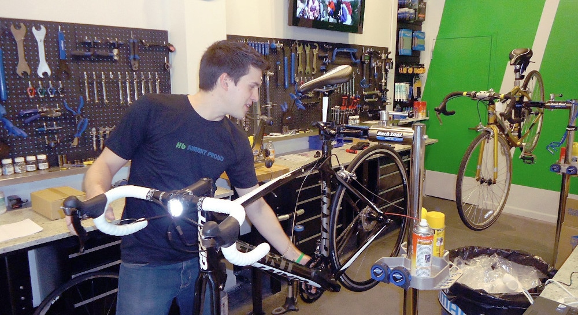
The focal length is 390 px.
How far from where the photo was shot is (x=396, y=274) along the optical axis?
112 centimetres

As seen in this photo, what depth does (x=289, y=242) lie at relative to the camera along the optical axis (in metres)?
1.63

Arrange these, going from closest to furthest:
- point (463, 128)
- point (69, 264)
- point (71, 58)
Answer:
point (69, 264)
point (71, 58)
point (463, 128)

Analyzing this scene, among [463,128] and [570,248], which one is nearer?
[570,248]

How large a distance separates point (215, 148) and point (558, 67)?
161 inches

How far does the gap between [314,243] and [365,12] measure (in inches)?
103

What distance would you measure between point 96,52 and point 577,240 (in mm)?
3127

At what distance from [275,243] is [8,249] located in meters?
1.08

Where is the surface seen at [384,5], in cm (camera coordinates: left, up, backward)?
(-108, 173, -446)

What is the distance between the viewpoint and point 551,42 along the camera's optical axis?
4039 millimetres

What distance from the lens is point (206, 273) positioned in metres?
1.07

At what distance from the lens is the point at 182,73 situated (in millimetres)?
2703

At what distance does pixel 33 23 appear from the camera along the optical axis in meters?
2.16

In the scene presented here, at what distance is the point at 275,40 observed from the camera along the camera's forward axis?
3.41m

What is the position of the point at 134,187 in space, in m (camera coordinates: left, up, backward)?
(0.39, -0.08, -1.00)

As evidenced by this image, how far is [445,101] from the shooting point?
2.44 meters

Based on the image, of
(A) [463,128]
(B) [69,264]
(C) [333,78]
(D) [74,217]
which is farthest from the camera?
(A) [463,128]

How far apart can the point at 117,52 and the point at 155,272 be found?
64.3 inches

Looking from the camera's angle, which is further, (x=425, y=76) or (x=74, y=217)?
(x=425, y=76)

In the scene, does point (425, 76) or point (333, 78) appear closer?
point (333, 78)

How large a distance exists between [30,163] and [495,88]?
14.7 feet

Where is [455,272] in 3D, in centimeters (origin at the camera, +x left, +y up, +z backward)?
(-51, -35, -121)

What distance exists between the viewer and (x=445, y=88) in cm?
485
